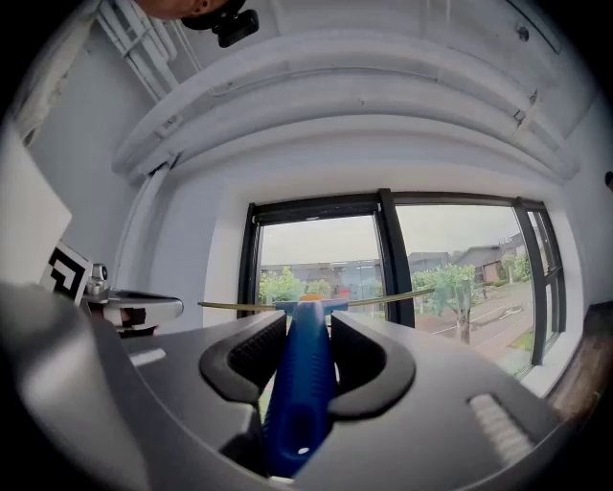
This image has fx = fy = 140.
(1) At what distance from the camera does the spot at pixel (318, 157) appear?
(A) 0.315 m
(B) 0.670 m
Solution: (B) 0.670 m
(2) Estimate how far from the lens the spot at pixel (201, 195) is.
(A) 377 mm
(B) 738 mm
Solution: (B) 738 mm
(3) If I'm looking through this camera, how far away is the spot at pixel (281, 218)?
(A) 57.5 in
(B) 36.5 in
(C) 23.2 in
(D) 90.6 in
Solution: (B) 36.5 in
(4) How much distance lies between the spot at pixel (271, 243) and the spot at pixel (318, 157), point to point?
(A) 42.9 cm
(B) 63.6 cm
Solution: (B) 63.6 cm
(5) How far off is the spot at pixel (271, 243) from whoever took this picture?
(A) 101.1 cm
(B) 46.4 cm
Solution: (A) 101.1 cm
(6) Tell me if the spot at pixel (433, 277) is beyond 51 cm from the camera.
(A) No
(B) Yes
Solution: (B) Yes
